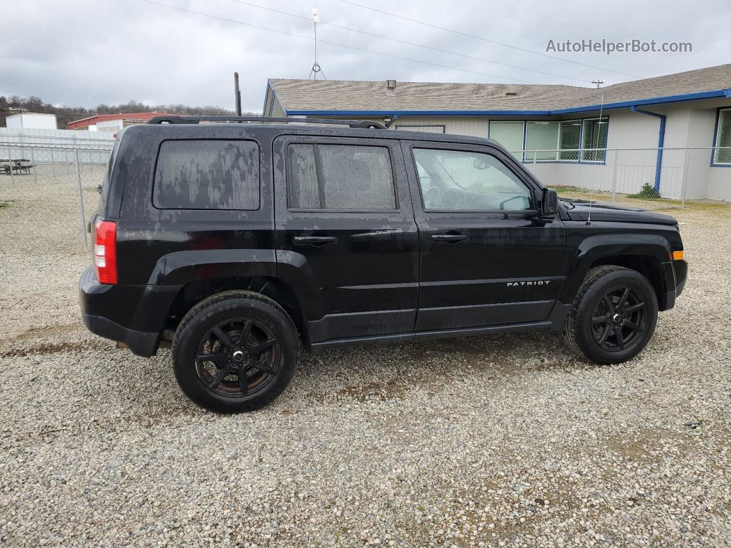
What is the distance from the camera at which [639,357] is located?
14.6 feet

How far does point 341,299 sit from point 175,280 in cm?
106

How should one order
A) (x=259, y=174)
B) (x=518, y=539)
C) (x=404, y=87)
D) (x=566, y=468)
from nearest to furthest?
(x=518, y=539) < (x=566, y=468) < (x=259, y=174) < (x=404, y=87)

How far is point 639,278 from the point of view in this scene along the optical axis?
13.7 ft

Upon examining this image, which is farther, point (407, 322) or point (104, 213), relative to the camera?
point (407, 322)

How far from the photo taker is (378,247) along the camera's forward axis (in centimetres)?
356

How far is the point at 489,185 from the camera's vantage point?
13.0ft

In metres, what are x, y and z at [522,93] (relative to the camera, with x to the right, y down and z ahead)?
(7.04, -8.11, 23.98)

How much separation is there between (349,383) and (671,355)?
8.97ft

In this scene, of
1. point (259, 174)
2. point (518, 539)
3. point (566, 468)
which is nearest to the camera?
point (518, 539)

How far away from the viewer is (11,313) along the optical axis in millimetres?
5617

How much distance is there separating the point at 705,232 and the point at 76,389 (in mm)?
11687

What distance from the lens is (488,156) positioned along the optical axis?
3986 mm

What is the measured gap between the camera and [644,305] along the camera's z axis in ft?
13.9

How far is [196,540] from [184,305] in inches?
60.6

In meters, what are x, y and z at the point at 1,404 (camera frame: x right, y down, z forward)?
(-2.45, 0.88, 3.59)

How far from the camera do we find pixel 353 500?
266cm

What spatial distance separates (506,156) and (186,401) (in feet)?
9.50

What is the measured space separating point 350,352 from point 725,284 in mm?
5293

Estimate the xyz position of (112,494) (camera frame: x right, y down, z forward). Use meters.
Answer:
(-1.27, 1.11, 2.69)

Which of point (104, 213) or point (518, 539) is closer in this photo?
point (518, 539)

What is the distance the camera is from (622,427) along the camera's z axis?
3.33 meters
